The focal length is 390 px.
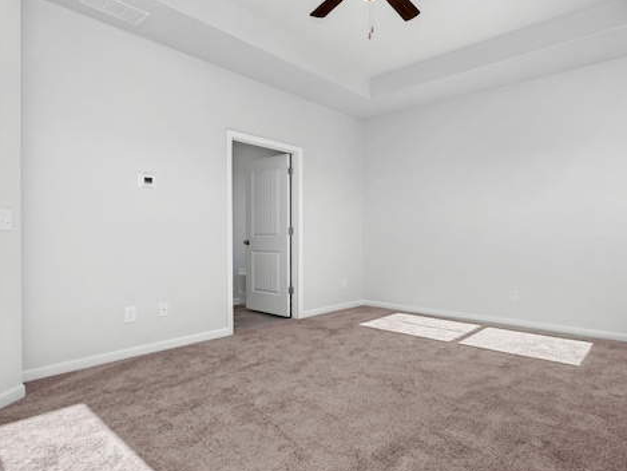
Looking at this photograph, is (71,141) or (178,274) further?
(178,274)

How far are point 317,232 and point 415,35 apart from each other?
2.56 metres

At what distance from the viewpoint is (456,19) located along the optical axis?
11.3 ft

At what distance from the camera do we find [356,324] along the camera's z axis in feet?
14.6

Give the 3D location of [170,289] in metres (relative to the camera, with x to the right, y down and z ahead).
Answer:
(-1.28, 0.50, 3.77)

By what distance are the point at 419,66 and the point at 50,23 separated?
3.37 metres

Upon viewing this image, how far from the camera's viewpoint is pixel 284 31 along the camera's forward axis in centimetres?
386

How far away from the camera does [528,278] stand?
405 cm

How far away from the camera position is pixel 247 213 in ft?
18.7

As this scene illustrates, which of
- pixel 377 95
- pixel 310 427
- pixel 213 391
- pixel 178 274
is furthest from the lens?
pixel 377 95

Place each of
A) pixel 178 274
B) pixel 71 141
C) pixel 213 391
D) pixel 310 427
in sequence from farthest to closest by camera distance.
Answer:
1. pixel 178 274
2. pixel 71 141
3. pixel 213 391
4. pixel 310 427

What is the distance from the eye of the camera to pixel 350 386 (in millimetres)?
2635

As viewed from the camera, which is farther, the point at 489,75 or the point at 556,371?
the point at 489,75

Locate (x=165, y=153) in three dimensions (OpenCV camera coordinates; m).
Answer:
(-1.31, -0.74, 3.74)

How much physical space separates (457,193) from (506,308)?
1480 millimetres

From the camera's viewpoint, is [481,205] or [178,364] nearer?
[178,364]

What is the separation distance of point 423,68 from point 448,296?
8.89 ft

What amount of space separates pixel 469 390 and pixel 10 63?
355 cm

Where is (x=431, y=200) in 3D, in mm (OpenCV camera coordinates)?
(1541, -459, 4933)

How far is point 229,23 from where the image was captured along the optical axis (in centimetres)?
345

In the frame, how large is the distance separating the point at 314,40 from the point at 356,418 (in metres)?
3.50

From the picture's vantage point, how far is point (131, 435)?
6.89 feet

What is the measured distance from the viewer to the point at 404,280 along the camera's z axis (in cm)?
521
